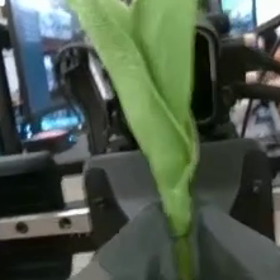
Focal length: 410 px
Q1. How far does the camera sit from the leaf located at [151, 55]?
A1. 113 mm

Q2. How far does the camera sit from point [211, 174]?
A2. 149 mm

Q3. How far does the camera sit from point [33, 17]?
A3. 1165 mm

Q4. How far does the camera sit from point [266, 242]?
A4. 81 mm

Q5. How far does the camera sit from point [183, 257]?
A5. 104 mm

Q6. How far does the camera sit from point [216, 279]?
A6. 90 mm

